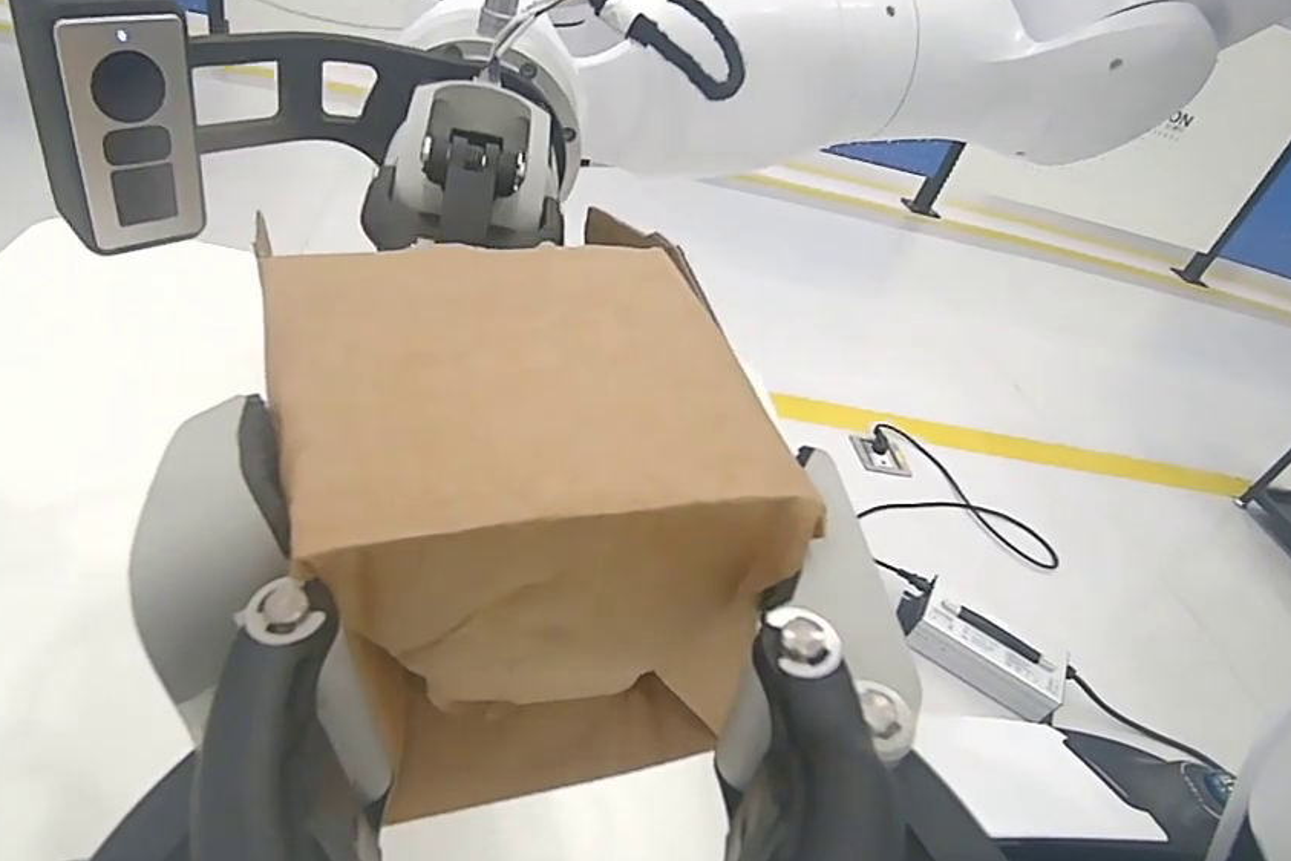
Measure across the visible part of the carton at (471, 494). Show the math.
Actual size ≈ 6.7 cm
Edges: (291, 535), (774, 428)
Size in the image = √((774 - 291)² + (535 - 428)²) = 495 px
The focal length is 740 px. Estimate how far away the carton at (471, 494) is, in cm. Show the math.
Depth = focal length · actual size / size in the image = 740 · 6.7 / 495 = 10.0 cm
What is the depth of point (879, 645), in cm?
9.4
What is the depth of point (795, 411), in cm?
181.4
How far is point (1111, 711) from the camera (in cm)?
124.7
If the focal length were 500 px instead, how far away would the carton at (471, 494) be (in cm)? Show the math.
Depth = focal length · actual size / size in the image = 500 · 6.7 / 495 = 6.8 cm
